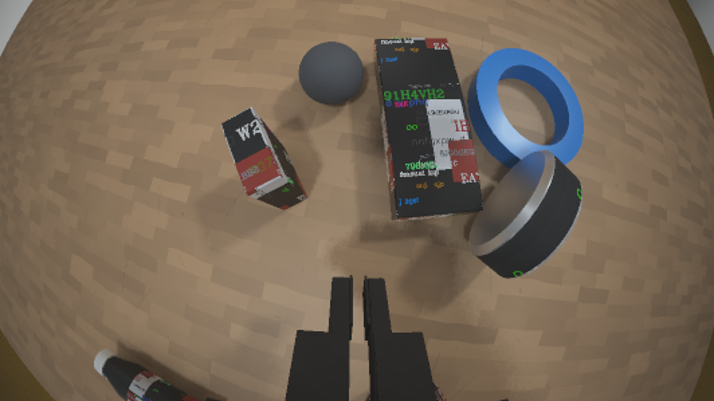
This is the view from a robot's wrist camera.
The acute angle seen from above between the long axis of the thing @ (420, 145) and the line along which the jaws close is 84°.
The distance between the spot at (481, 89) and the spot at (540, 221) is 12.3 centimetres.
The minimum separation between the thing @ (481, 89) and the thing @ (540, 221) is 0.4 centimetres.
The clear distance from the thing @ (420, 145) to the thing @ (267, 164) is 6.2 centimetres.
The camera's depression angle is 82°.
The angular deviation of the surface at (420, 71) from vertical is 90°.
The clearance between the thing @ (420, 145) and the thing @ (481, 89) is 1.6 centimetres.
